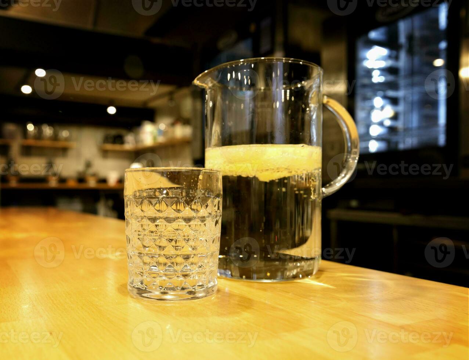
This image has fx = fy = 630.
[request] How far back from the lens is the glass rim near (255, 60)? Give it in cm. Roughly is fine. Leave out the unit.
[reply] 53
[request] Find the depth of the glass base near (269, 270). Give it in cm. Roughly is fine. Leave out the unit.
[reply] 52
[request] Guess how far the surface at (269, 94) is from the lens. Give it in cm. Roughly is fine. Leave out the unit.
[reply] 53
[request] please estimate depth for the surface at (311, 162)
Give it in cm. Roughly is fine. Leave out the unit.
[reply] 53
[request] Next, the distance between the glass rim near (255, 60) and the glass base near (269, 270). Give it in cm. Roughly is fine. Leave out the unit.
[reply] 17
